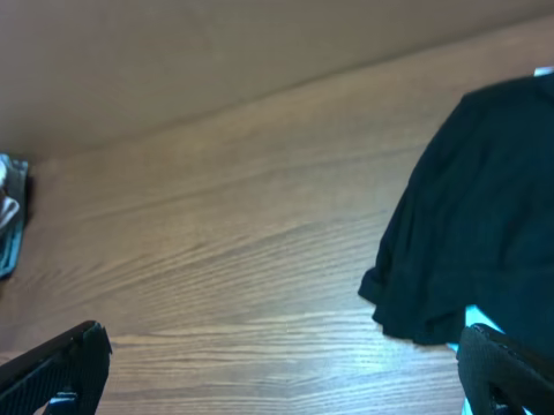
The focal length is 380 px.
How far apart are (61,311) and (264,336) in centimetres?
34.5

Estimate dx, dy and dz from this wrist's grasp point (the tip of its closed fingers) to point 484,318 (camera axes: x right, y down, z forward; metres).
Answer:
(0.206, 0.077, 0.274)

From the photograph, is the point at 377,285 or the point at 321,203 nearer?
the point at 377,285

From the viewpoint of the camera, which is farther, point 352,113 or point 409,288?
point 352,113

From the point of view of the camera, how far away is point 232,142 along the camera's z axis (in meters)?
0.62

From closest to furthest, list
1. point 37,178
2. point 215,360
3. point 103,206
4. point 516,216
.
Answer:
point 516,216
point 215,360
point 103,206
point 37,178

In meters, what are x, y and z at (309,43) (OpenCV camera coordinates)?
(0.049, -0.244, 0.553)

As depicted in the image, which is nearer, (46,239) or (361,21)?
(361,21)

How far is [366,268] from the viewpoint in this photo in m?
0.46

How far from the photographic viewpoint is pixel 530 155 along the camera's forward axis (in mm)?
424

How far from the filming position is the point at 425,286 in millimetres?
400

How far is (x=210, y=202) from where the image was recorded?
1.918ft

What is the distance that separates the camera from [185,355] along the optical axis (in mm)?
490

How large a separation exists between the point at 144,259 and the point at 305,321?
27.3 centimetres

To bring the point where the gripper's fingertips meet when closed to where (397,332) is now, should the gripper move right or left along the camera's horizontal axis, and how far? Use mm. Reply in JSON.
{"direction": "right", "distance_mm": 127}

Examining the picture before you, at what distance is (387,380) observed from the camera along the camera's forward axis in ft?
1.31

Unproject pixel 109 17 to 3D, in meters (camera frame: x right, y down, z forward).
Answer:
(-0.219, -0.248, 0.488)

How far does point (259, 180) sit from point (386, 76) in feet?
0.84

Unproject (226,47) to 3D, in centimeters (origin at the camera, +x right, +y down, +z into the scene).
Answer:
(-7.4, -23.5, 54.9)

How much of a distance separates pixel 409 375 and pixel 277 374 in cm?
14.9

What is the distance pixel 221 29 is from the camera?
51.9cm

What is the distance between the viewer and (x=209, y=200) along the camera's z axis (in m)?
0.59

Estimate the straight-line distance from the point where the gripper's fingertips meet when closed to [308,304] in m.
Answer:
0.38

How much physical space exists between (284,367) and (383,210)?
0.23 meters

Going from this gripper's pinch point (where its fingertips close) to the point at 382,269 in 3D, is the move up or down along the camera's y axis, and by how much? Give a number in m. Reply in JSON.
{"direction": "down", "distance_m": 0.038}

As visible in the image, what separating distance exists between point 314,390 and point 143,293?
28.4 cm

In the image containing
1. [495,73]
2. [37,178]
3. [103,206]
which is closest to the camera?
[495,73]
